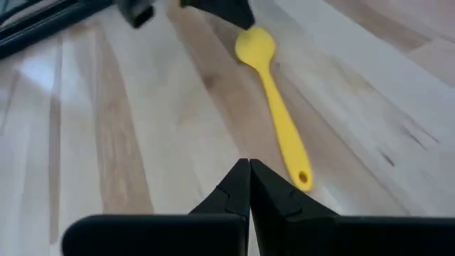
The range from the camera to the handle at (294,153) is 187 mm.
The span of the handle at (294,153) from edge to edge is 18 mm.
